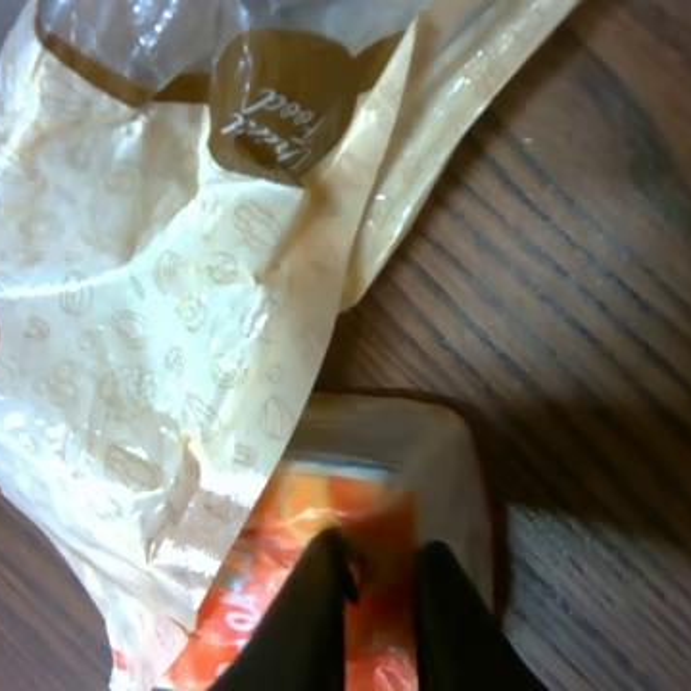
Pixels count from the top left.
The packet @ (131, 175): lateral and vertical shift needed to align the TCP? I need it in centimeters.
Left: 3.3 centimeters, then up: 5.8 centimeters.
